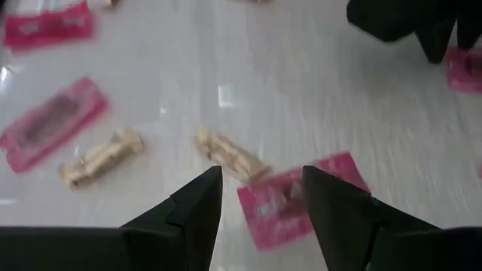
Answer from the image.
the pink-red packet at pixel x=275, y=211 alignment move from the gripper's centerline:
1.8 cm right; 7.7 cm down
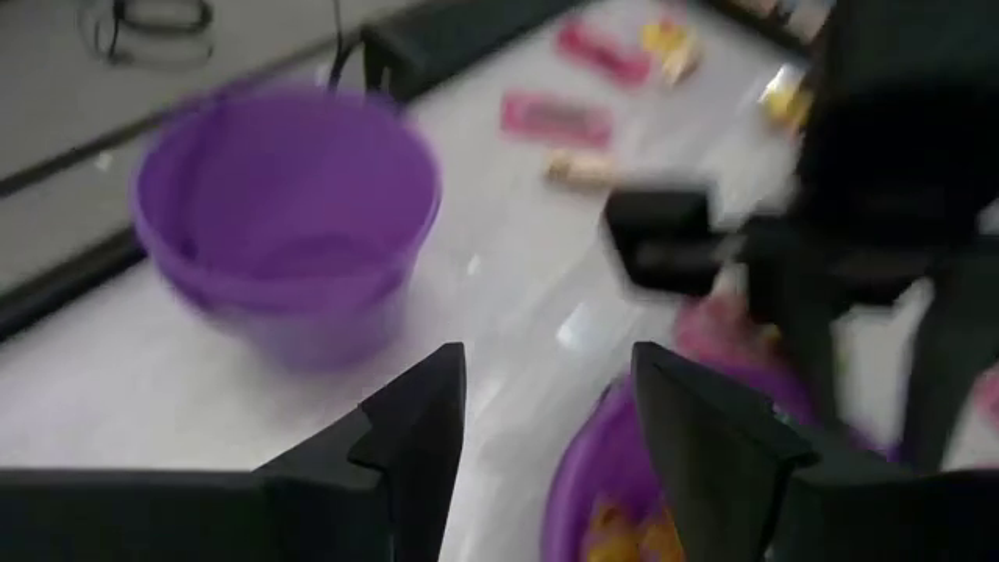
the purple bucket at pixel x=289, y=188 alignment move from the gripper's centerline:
15.0 cm left; 0.4 cm up
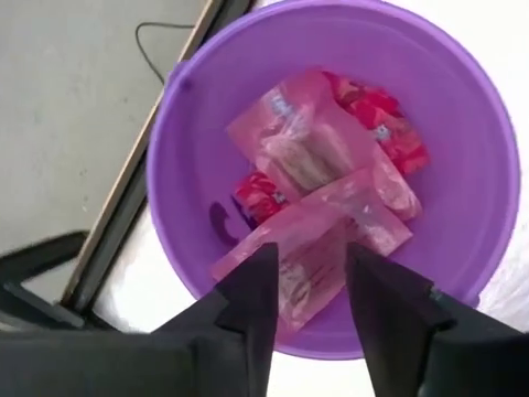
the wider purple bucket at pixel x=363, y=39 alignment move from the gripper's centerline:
2.4 cm right; 6.9 cm up
